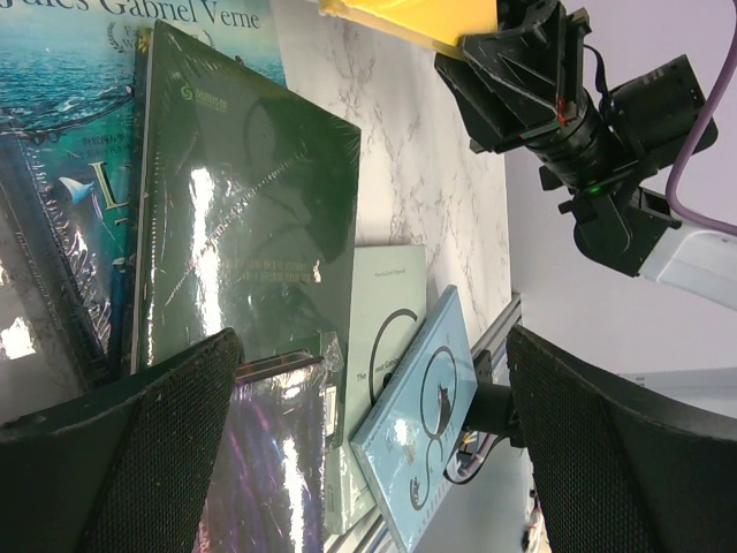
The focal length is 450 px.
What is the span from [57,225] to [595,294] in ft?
2.55

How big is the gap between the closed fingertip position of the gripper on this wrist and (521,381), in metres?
0.05

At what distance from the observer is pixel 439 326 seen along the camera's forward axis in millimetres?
450

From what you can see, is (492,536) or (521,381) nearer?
(521,381)

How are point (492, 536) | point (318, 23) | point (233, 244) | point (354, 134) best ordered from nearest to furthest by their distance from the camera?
point (233, 244) → point (354, 134) → point (318, 23) → point (492, 536)

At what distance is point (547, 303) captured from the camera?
32.03 inches

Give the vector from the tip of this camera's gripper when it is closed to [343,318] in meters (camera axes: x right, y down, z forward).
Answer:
(-0.019, 0.008, 0.149)

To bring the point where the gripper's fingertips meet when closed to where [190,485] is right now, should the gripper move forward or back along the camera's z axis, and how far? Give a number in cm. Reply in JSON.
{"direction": "back", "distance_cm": 4.0}

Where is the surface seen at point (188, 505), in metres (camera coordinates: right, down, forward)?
(-0.045, 0.055, 0.108)

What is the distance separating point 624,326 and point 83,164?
31.74 inches

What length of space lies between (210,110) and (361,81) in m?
0.21

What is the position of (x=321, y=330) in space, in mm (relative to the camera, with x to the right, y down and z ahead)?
(-33, 32, 278)

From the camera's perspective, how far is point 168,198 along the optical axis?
18.6cm

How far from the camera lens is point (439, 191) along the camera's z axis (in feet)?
1.69

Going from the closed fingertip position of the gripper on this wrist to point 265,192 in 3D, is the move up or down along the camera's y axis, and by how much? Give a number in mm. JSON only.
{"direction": "up", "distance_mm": 62}

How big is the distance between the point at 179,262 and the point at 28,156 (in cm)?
6.3

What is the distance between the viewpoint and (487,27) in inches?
10.96

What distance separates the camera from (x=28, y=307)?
7.15 inches

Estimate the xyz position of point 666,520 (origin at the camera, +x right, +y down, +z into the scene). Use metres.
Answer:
(0.044, 0.036, 0.067)

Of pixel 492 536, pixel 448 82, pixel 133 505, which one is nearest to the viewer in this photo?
pixel 133 505

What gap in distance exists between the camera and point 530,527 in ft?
3.08

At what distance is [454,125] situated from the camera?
546mm

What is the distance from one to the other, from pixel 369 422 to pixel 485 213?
400mm

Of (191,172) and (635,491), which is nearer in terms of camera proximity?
(635,491)

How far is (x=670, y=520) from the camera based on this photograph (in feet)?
0.22

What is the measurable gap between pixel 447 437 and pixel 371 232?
0.23 meters

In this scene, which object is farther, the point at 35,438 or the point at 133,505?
the point at 133,505
